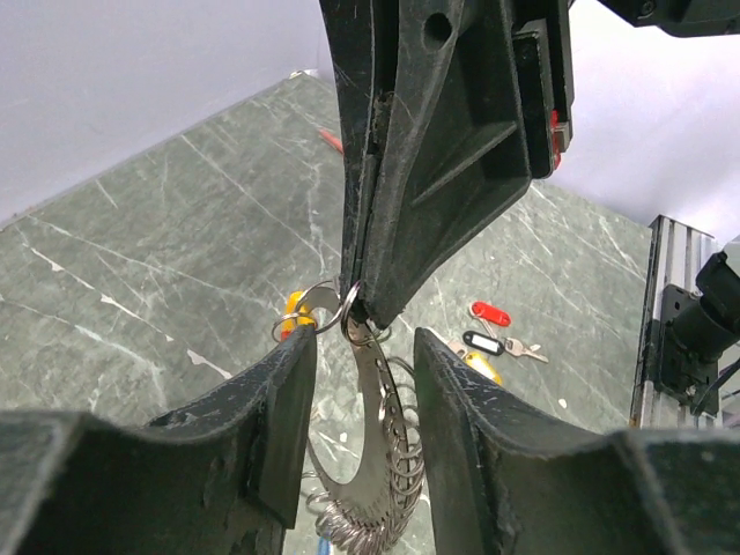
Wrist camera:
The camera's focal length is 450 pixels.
Euclidean distance, fingertips → the silvery crescent @ x=382, y=463? [centimetres] Tell me briefly.
Answer:
The silvery crescent @ x=382, y=463 is 4.0 centimetres away.
